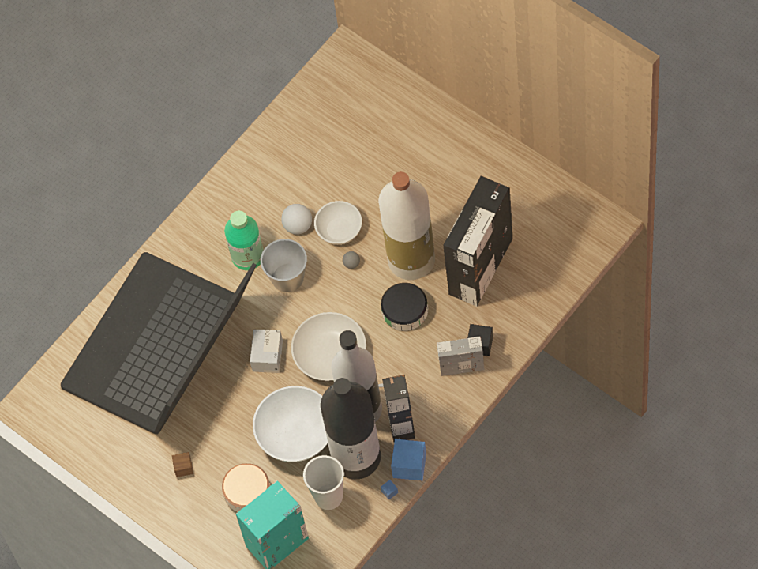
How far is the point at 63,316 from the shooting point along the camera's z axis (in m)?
6.248

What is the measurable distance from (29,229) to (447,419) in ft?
5.184

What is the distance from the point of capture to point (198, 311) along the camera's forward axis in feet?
17.114

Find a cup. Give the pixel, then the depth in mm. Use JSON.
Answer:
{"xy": [324, 481], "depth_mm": 5048}

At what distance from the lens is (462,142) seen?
5.347 m

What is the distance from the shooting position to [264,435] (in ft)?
16.706

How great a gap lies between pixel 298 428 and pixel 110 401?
348mm

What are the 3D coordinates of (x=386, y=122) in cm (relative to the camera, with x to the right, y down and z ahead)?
(1.4, -30.5, 537.7)

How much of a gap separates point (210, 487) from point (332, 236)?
1.762 ft

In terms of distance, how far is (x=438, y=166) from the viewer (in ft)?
17.480

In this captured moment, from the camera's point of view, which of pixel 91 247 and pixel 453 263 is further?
pixel 91 247

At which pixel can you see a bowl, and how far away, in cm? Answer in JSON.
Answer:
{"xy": [321, 343], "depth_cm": 518.1}

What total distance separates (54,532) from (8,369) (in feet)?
3.588

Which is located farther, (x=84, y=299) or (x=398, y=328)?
(x=84, y=299)

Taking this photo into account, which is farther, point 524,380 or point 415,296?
point 524,380

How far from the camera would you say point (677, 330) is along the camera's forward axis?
6.130 meters

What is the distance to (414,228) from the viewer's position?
5.050 m

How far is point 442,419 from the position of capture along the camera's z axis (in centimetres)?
510.3

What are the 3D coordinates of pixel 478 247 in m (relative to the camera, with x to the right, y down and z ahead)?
(0.176, -0.065, 5.030)
